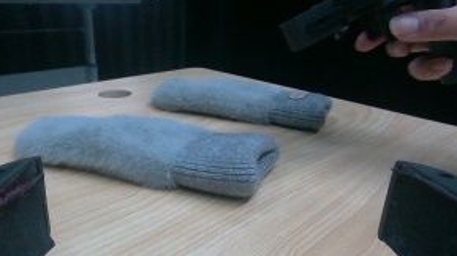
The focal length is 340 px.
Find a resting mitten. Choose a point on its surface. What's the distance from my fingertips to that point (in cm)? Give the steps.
Where the fingertips would meet: at (211, 182), depth ≈ 11.4 cm
Resting mitten: at (160, 154), depth ≈ 26.7 cm
Forward = object depth − fingertip depth = 26.7 − 11.4 = 15.3 cm
Right of the fingertips ≈ -2.6 cm
Down from the fingertips ≈ -1.2 cm
Total distance = √(forward² + right² + down²) = √(15.3² + (-2.6)² + (-1.2)²) = 15.6 cm
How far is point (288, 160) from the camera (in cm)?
31.7
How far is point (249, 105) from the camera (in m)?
0.40
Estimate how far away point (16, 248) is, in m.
0.07
